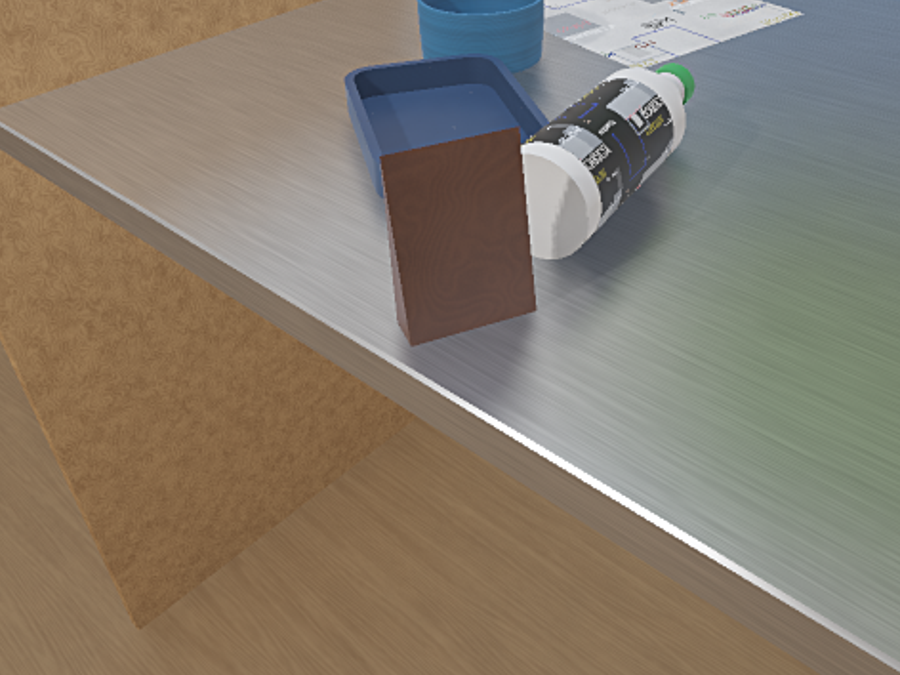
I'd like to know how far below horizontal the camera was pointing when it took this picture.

Approx. 39 degrees.

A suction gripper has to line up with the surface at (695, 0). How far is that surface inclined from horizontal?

Approx. 0 degrees.

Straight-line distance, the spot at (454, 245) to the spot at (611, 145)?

Approx. 11.7 cm.

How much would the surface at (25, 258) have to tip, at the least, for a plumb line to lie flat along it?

Approx. 0 degrees.

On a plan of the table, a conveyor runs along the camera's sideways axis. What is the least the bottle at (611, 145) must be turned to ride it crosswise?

Approx. 36 degrees.

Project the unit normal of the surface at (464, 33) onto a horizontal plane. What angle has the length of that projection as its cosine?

Approx. 1 degree.

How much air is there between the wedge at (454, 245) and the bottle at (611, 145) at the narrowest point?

Approx. 3.1 cm.

